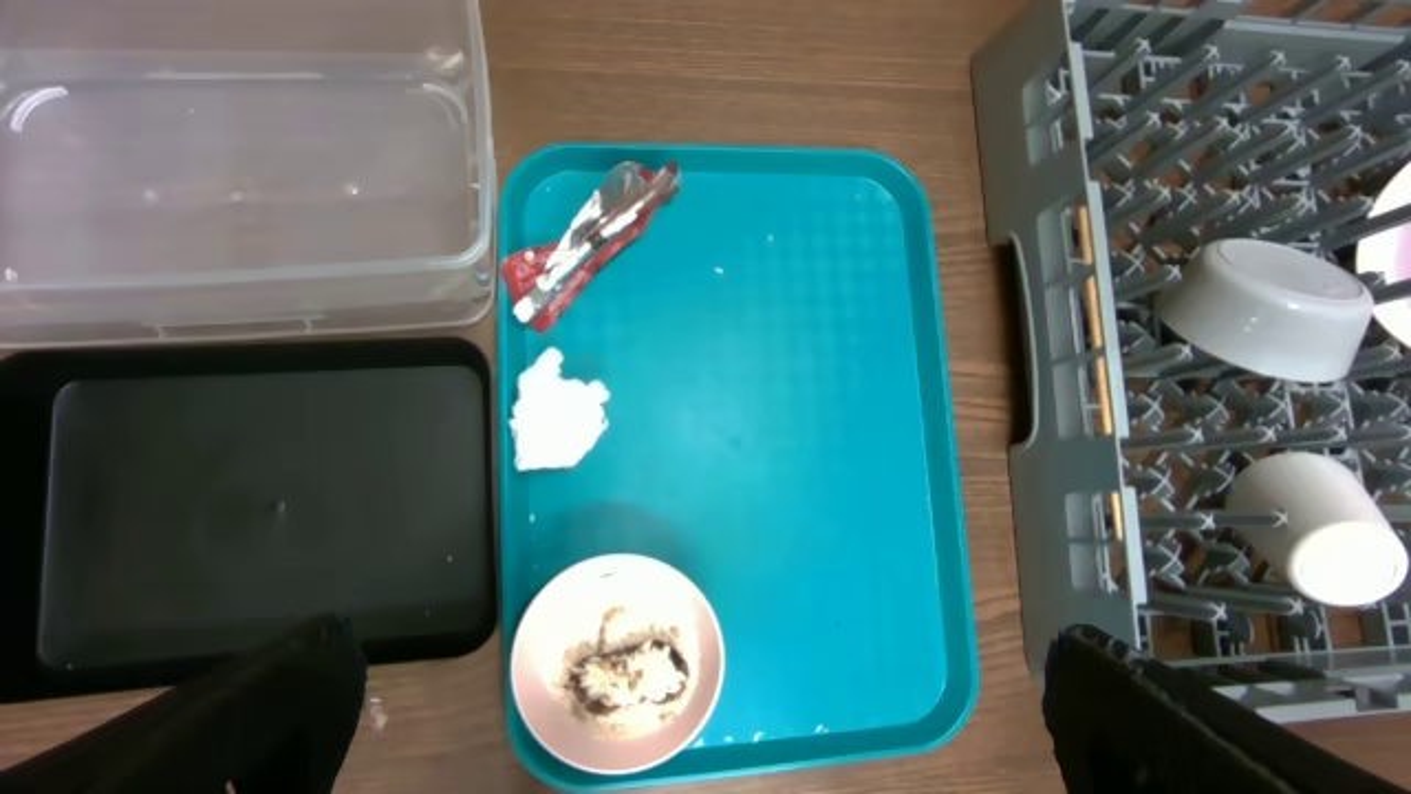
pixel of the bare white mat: No bare white mat in this image
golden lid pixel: Not in the image
black tray (x, y): [243, 508]
estimated width of the white napkin (centimeters): 5.6
teal tray pixel: [816, 442]
